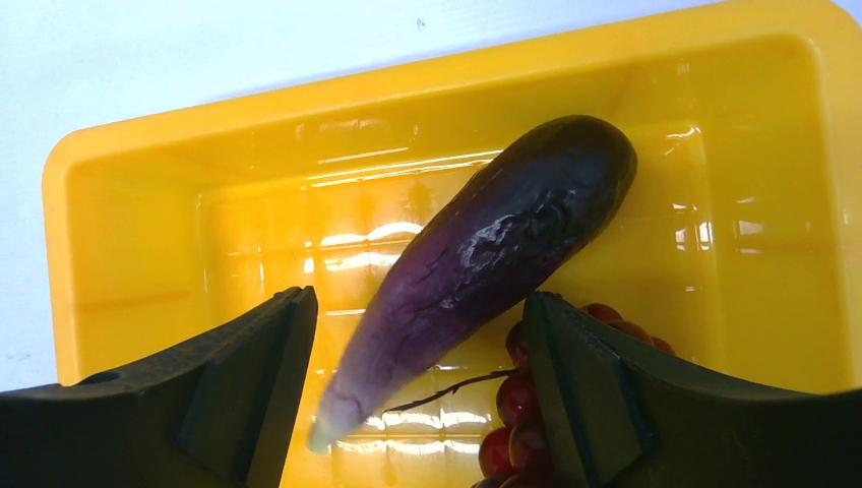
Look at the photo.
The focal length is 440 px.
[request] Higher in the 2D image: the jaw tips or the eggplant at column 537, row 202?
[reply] the eggplant at column 537, row 202
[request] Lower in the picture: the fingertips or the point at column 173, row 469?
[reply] the point at column 173, row 469
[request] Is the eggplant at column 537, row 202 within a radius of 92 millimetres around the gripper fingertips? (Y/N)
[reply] Y
